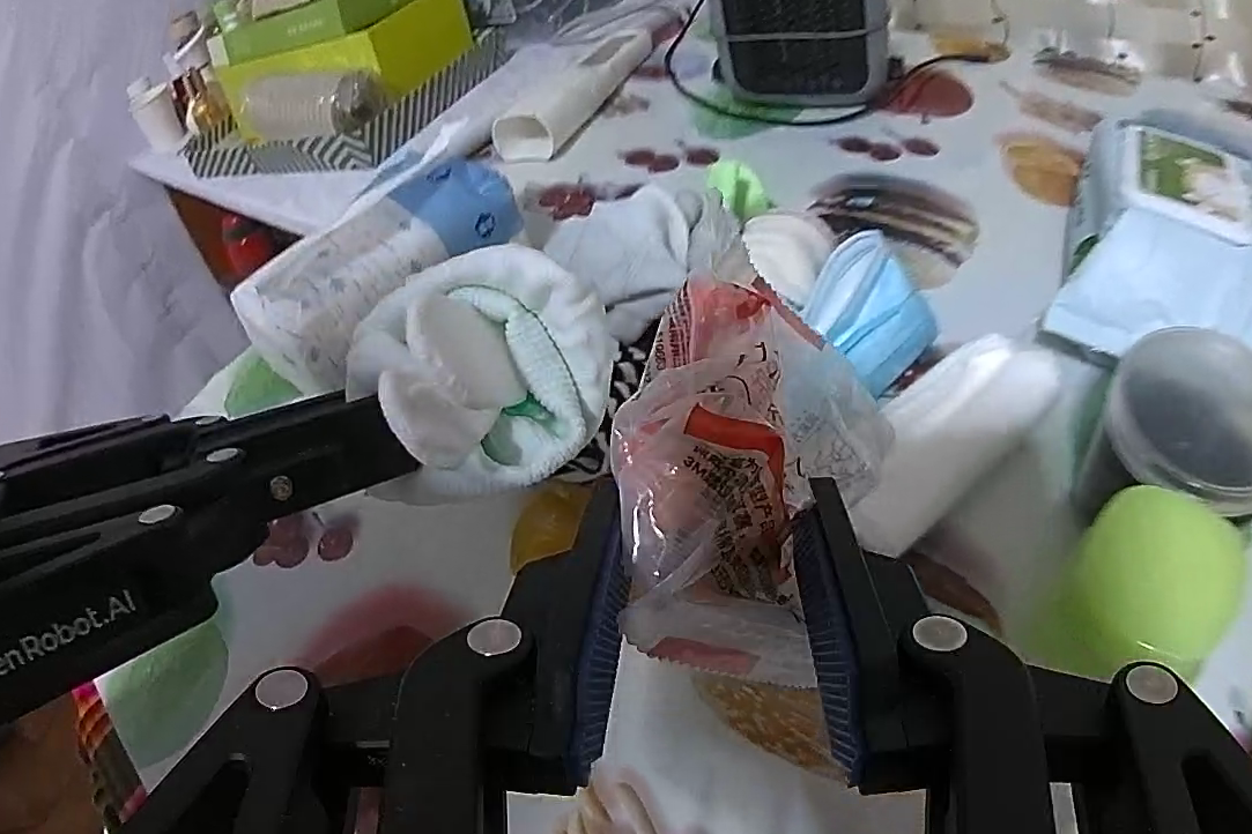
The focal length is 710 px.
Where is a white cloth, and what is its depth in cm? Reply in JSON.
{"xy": [489, 415], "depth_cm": 13.5}
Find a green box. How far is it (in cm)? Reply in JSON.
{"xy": [354, 8], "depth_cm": 54.1}
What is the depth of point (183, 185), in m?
0.645
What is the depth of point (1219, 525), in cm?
14.6
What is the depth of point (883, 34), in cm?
43.6
